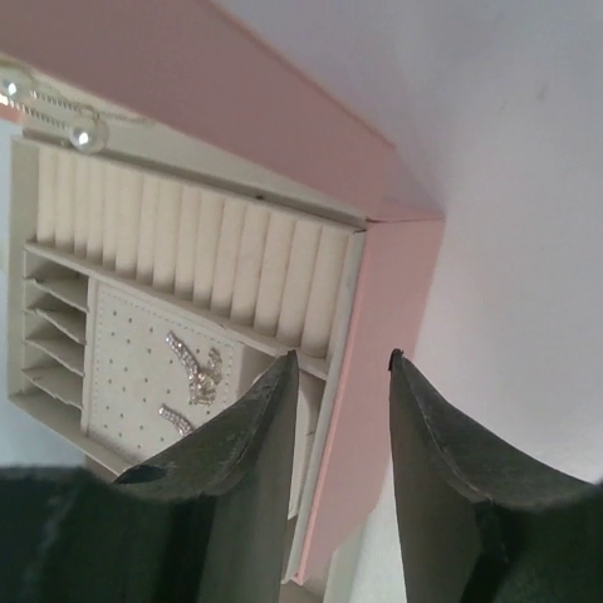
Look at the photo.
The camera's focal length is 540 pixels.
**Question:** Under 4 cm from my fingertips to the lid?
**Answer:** no

